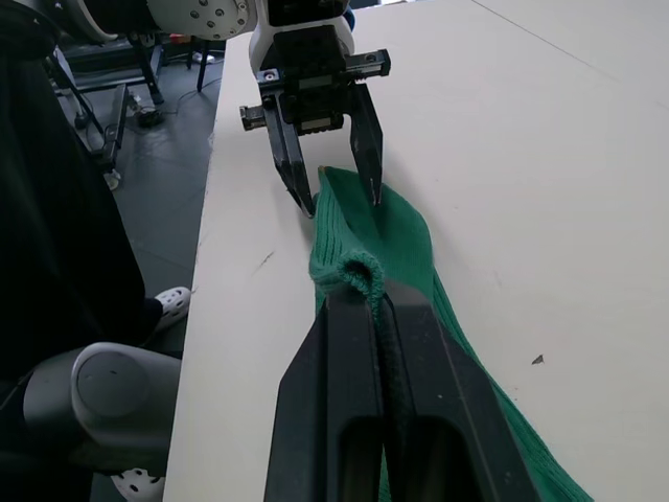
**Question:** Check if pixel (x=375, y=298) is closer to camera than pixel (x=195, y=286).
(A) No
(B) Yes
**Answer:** B

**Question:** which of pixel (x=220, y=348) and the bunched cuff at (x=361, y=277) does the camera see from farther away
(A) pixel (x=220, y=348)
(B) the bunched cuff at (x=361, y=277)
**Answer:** A

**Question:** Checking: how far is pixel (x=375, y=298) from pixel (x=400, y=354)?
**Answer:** 0.016m

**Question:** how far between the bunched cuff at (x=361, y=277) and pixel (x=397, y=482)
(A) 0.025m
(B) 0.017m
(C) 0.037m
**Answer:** C

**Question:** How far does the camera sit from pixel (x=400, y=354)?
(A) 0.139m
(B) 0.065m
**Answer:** B

